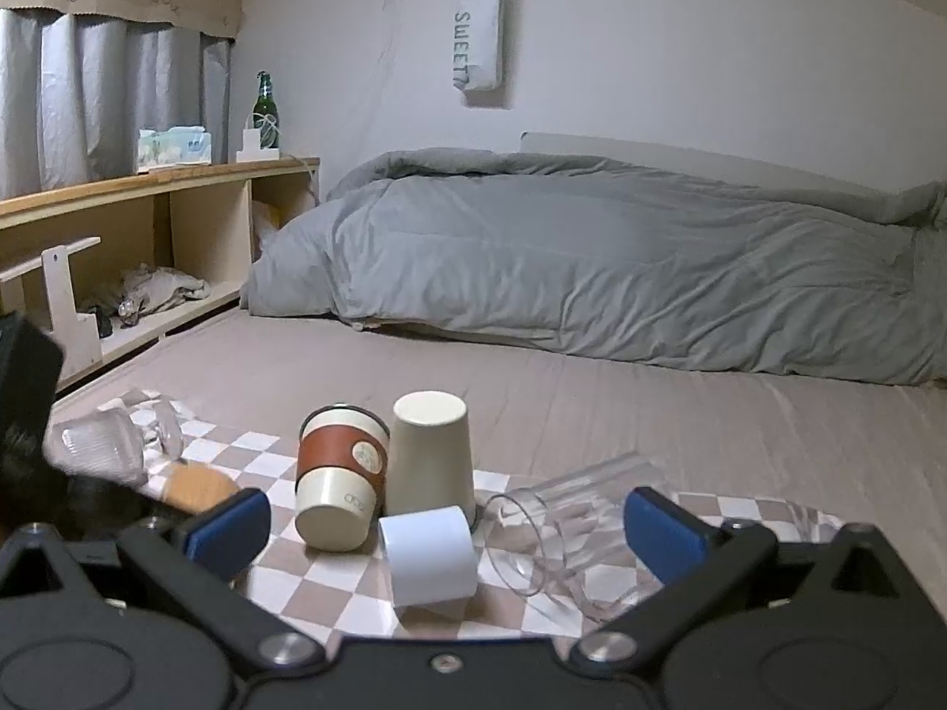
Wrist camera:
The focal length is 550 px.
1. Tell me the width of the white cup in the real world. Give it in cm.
5.5 cm
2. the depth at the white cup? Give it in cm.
32.5 cm
